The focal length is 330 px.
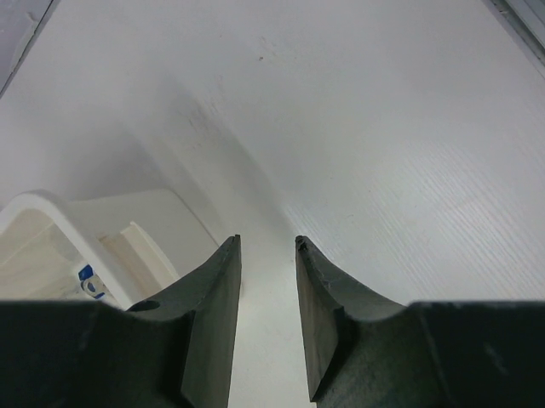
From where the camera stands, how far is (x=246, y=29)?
357mm

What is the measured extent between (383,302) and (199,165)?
0.36 m

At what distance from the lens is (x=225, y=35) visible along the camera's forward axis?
0.37 m

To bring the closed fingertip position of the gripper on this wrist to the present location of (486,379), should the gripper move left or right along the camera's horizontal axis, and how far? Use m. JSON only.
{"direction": "right", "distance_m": 0.022}

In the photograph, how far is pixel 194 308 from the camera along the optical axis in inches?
2.82

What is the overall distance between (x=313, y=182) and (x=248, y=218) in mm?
93

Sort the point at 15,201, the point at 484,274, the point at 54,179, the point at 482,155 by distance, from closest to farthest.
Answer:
the point at 15,201 < the point at 482,155 < the point at 484,274 < the point at 54,179

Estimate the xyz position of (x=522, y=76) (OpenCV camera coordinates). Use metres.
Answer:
(0.218, -0.113, 0.287)

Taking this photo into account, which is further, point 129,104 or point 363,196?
point 129,104

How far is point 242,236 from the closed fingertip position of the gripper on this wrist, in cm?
26.5

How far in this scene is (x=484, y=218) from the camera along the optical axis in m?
0.32

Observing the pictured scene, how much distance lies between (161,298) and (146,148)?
0.39 metres

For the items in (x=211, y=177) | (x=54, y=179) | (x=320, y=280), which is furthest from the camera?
(x=54, y=179)

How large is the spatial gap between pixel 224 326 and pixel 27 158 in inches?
21.99

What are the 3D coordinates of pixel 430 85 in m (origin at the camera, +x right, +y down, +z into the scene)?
(0.149, -0.113, 0.311)

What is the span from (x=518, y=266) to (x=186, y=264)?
32.4cm

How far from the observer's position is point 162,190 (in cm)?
42.1

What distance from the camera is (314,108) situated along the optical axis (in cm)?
35.1

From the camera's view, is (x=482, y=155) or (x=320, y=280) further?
(x=482, y=155)

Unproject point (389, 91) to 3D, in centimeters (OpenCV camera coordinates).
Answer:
(11.5, -11.1, 32.4)

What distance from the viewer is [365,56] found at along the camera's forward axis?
32.4 cm

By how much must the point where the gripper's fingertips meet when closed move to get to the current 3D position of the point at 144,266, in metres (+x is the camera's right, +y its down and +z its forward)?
(-0.109, 0.036, 0.136)

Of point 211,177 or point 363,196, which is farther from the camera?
point 211,177

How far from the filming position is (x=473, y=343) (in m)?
0.03

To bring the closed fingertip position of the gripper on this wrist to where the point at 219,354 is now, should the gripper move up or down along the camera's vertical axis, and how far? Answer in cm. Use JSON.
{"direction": "down", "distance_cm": 2.0}

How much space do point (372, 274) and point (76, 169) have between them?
16.89 inches

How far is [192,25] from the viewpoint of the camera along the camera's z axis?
1.233 feet
